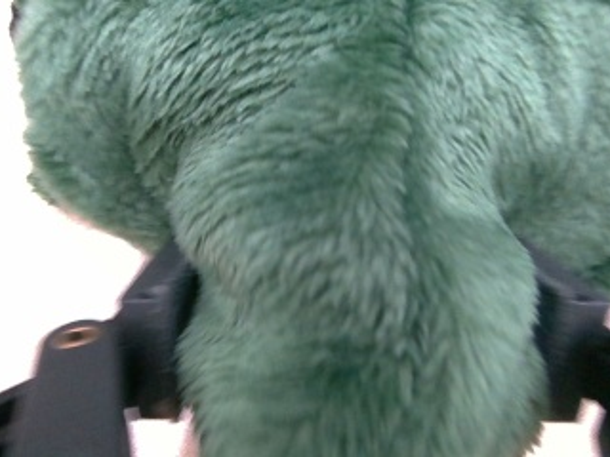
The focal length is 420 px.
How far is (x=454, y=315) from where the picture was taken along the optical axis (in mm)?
65

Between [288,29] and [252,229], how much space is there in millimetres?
36

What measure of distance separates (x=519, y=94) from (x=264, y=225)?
0.06 meters

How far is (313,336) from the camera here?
6.7cm

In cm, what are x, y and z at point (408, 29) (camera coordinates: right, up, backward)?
(1.8, 3.5, -7.3)

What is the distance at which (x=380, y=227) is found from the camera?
0.222ft

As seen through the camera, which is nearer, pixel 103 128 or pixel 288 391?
pixel 288 391

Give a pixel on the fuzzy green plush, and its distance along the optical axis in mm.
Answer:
(359,172), 69 mm

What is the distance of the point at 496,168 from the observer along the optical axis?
8.1 centimetres

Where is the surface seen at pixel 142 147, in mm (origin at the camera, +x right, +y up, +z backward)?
(-34, 17, -85)

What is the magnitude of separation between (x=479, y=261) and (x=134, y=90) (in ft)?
0.24

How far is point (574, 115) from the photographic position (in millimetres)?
86

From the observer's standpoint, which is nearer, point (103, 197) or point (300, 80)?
point (300, 80)

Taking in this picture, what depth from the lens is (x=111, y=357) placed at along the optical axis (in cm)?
6.3

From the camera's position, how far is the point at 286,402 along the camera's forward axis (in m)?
0.06

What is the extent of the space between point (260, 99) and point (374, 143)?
0.02 meters

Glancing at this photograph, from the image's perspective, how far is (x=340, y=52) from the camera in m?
0.07
